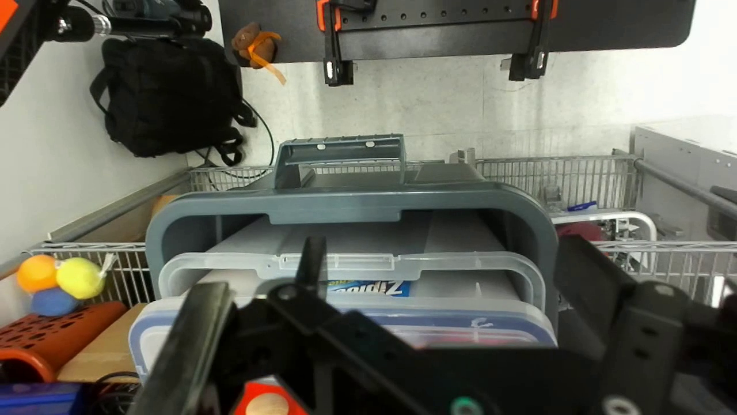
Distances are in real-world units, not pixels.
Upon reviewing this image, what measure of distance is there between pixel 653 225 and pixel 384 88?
32.42 inches

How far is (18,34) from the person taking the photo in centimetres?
30.8

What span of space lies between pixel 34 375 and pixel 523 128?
4.159ft

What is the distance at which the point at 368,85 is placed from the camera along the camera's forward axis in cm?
130.7

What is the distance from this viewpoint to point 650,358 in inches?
3.14

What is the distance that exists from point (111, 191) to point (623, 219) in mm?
1347

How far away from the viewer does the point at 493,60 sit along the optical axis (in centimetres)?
123.3

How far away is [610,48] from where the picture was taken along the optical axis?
0.525 meters

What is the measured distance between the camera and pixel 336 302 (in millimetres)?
370

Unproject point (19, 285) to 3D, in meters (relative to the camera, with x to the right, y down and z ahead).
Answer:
(-0.714, 0.161, 0.869)

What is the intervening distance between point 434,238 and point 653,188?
0.945m

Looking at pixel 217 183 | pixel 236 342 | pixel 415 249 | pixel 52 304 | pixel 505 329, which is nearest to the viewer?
pixel 236 342

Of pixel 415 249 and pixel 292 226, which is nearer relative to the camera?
pixel 415 249

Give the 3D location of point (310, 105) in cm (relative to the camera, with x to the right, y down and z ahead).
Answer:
(-18.4, -32.8, 135.4)

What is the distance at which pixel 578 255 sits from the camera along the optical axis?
0.140 metres

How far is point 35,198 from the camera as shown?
0.905 metres

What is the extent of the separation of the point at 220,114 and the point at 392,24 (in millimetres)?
857

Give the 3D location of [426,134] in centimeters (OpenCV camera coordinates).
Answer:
(18.8, -23.0, 133.3)

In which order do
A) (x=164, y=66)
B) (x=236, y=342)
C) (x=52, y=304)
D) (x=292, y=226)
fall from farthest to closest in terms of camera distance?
(x=164, y=66)
(x=52, y=304)
(x=292, y=226)
(x=236, y=342)

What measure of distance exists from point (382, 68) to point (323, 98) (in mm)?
209

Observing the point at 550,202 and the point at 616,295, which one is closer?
the point at 616,295

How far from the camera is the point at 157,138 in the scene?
1.102m

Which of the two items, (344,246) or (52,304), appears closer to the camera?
(344,246)
